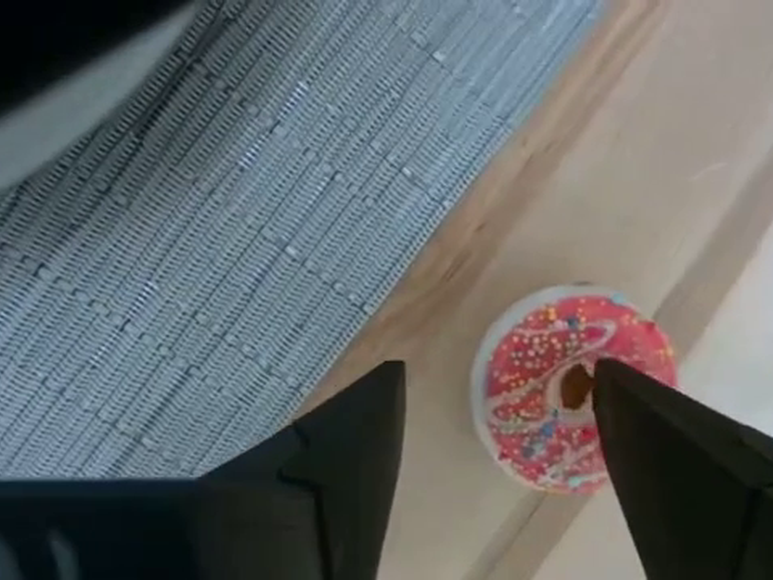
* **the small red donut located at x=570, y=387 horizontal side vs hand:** Right.
